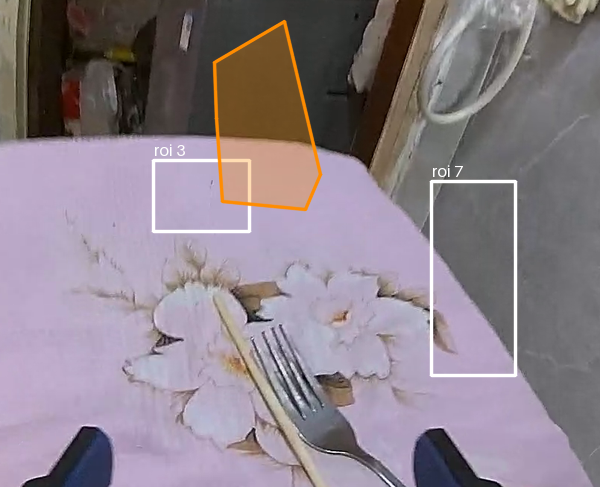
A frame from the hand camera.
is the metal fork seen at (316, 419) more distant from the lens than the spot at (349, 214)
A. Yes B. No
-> B
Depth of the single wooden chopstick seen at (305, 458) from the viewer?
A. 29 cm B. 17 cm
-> B
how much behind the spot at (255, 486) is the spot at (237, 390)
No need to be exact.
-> 4 cm
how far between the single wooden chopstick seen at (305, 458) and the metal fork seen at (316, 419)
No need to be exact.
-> 2 cm
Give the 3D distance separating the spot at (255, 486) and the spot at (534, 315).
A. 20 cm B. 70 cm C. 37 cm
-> B
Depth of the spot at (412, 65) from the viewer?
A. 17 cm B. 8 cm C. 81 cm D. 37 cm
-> C
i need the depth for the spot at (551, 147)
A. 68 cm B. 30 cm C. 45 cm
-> A
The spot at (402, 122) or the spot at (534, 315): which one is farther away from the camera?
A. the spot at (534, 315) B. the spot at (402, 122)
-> B
